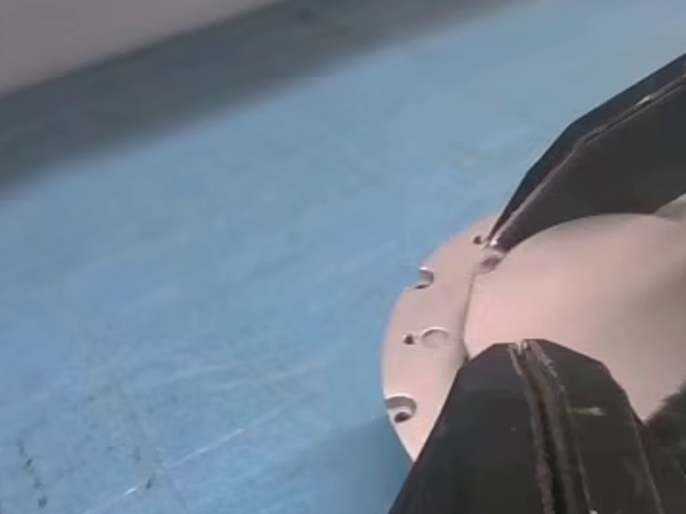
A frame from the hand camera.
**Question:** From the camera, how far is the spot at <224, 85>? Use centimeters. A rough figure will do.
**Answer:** ~42 cm

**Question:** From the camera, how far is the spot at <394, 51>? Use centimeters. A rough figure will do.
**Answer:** ~41 cm

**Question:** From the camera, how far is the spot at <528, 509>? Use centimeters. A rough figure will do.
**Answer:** ~6 cm

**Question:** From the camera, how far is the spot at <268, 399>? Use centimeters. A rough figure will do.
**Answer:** ~21 cm

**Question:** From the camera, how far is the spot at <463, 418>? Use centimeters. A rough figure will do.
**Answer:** ~7 cm

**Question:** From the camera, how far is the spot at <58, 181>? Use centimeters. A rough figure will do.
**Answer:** ~36 cm

